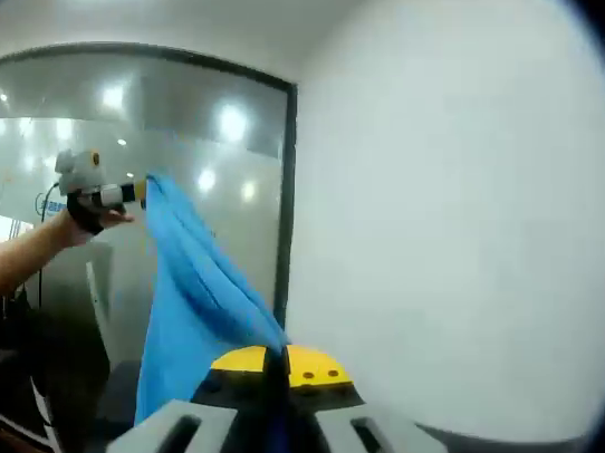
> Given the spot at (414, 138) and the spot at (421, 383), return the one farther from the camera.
the spot at (414, 138)
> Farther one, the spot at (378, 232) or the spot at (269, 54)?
the spot at (269, 54)
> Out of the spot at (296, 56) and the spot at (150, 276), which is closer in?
the spot at (150, 276)
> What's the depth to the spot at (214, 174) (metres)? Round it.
around 1.01 m
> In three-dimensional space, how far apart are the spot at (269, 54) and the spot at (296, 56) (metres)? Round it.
around 0.17 m
